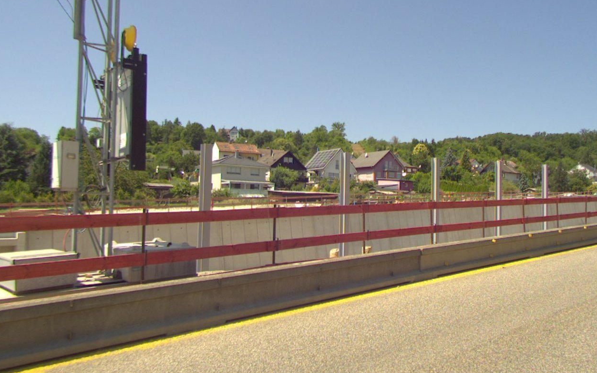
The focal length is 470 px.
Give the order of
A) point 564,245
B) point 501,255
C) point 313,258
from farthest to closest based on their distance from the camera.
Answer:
point 313,258 > point 564,245 > point 501,255

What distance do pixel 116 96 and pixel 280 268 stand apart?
33.4 meters

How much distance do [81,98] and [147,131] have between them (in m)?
1.09

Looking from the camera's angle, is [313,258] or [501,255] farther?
[313,258]

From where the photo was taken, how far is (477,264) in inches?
334

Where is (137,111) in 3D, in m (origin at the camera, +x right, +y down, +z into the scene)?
(-2.14, -0.96, 6.31)

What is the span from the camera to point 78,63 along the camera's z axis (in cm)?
651

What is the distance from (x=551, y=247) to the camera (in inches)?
409

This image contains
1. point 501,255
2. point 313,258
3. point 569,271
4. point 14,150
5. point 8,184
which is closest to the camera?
point 569,271

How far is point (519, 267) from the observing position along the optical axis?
8.53 m

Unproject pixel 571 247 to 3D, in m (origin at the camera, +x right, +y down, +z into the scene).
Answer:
(6.42, 1.40, 11.11)

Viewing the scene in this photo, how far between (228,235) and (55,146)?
31.0 meters

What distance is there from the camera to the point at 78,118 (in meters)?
6.48

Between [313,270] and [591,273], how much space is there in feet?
113

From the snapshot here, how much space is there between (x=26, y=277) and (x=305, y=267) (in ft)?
70.1

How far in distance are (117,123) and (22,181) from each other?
70.0 meters

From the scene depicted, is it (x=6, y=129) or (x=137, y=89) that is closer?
(x=137, y=89)

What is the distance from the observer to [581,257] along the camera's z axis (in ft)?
31.7

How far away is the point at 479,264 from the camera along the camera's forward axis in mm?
8531

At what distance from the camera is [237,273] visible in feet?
121

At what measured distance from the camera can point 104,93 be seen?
652 centimetres

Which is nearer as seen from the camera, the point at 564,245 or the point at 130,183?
the point at 564,245

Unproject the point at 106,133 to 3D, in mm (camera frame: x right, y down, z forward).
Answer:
(-2781, -738, 6862)
